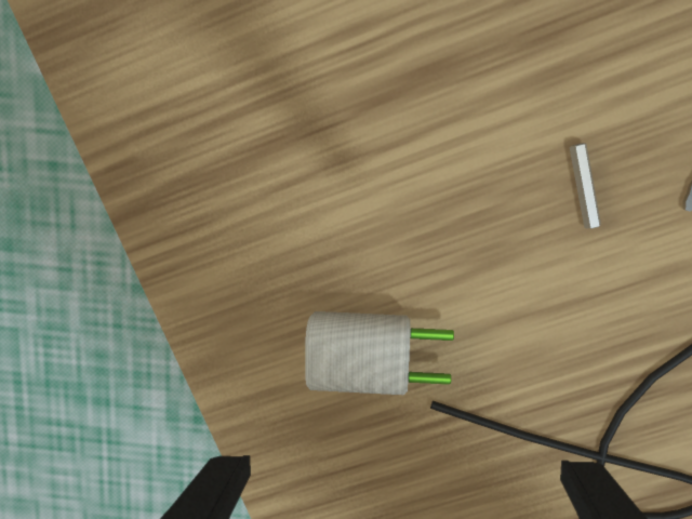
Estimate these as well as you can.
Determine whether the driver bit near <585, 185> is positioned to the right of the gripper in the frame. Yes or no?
yes
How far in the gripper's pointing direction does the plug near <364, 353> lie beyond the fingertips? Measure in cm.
8.9 centimeters
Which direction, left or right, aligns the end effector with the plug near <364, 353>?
left
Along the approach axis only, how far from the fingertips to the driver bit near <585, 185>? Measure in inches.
4.0 inches
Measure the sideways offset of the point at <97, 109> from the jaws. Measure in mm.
left by 122 millimeters
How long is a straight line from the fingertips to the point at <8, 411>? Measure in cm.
21.8 centimeters
